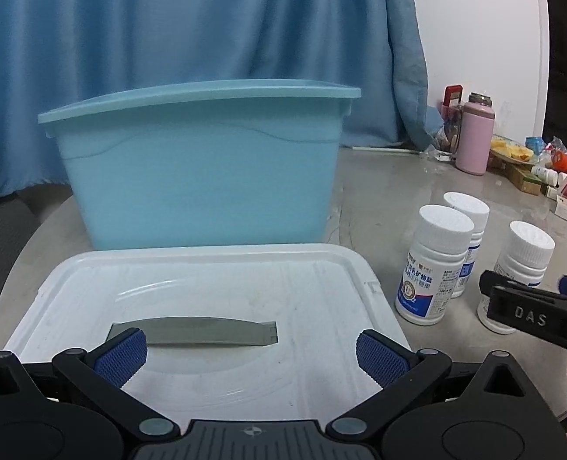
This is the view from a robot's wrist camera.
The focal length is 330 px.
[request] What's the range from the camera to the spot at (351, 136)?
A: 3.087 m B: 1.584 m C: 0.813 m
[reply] C
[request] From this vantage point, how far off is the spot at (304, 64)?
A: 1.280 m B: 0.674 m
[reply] B
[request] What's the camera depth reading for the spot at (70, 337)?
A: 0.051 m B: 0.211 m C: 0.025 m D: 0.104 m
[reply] B
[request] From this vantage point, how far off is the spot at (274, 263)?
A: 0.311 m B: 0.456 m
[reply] A
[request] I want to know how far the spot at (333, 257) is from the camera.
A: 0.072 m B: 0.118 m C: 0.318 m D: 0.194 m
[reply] C
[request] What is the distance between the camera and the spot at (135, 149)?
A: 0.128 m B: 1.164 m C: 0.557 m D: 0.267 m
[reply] D
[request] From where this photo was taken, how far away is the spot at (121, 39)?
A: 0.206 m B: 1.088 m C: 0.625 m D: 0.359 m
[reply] C
